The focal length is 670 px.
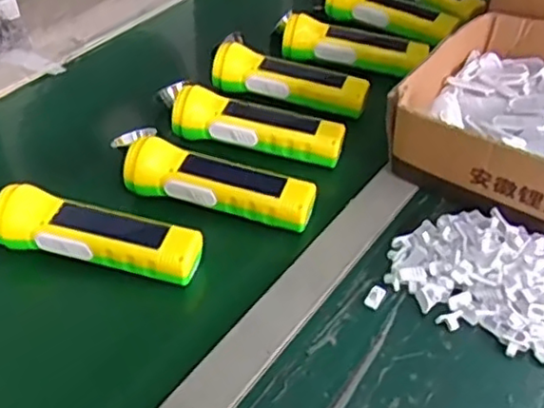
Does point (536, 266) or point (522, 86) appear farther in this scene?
point (522, 86)

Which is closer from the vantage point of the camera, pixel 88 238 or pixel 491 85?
pixel 88 238

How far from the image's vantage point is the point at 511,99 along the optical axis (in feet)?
2.138

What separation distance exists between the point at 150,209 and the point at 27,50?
330 millimetres

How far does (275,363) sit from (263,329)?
0.092ft

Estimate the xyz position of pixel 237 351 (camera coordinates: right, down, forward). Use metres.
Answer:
(-0.024, 0.104, 0.467)

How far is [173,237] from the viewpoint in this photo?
518mm

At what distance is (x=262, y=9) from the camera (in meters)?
1.150

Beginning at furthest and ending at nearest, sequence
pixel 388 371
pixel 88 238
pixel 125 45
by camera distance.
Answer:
pixel 125 45 → pixel 88 238 → pixel 388 371

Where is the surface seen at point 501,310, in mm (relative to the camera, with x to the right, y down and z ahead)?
(168, 78, 491)

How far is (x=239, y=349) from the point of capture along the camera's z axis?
46.9 cm

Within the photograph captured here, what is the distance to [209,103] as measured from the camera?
64.3 centimetres

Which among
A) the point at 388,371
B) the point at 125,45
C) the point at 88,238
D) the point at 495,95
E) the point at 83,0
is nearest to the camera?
the point at 388,371

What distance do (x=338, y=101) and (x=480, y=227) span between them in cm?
21.6

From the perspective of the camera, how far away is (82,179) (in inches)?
40.86

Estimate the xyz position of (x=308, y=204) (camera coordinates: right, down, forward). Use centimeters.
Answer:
(3.1, 0.0, 56.6)

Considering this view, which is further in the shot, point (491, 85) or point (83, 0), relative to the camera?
point (83, 0)

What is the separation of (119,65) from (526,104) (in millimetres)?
640

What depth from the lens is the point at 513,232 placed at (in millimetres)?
546

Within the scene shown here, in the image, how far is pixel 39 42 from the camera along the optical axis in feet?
2.688

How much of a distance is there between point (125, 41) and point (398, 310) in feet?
2.319

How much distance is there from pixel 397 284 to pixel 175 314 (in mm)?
188

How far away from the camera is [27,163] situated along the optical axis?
39.46 inches
